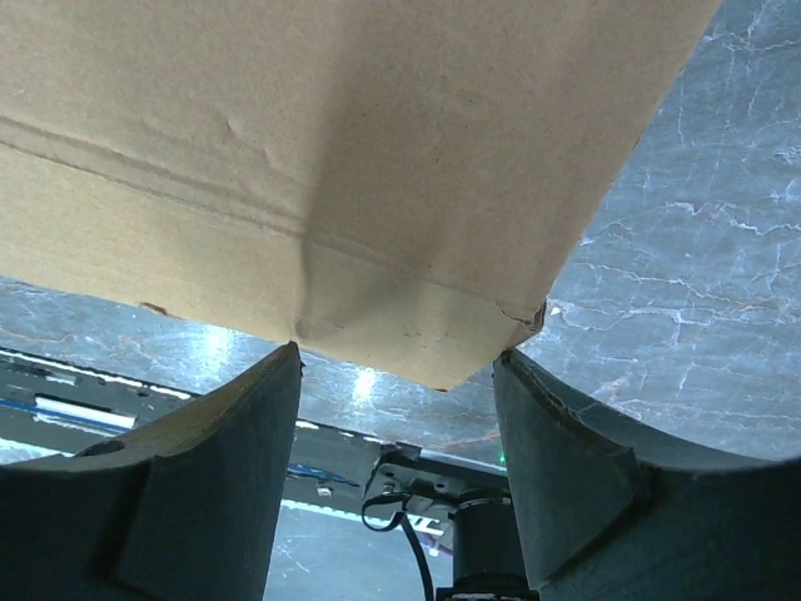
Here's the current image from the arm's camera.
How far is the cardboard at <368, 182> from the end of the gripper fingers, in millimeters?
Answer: That's about 60 mm.
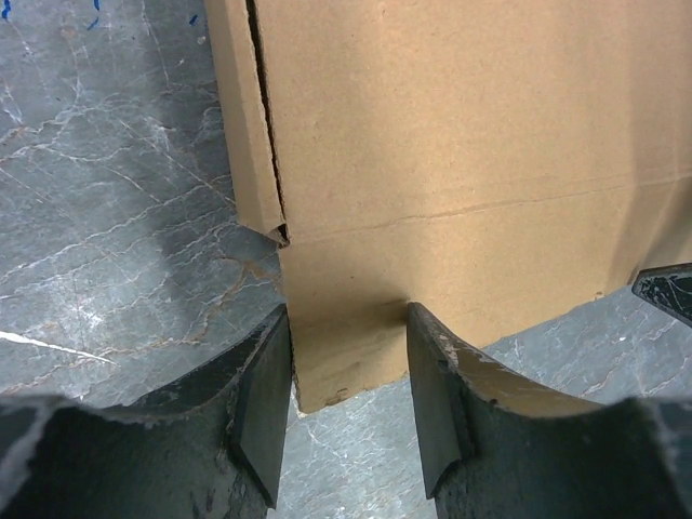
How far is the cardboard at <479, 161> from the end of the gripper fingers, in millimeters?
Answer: That's about 72 mm.
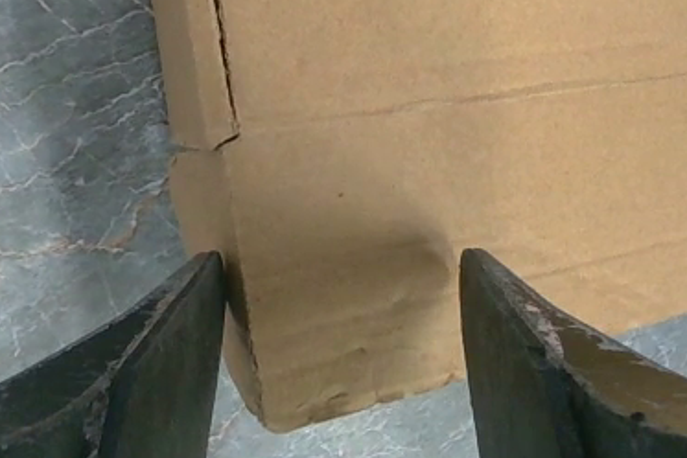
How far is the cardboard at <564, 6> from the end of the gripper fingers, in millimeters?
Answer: That's about 78 mm.
